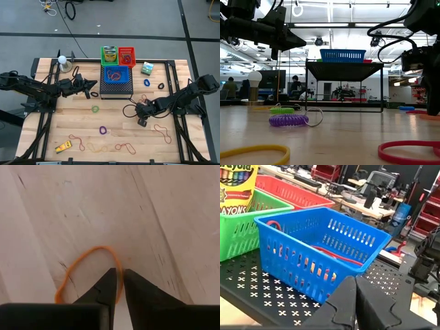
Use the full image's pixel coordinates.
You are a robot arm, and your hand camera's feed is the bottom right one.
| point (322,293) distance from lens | 18.8cm. |
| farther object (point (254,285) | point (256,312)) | Point (254,285). |
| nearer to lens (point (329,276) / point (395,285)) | Point (329,276). |
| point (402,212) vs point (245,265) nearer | Point (245,265). |
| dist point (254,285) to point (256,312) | 3.3cm. |
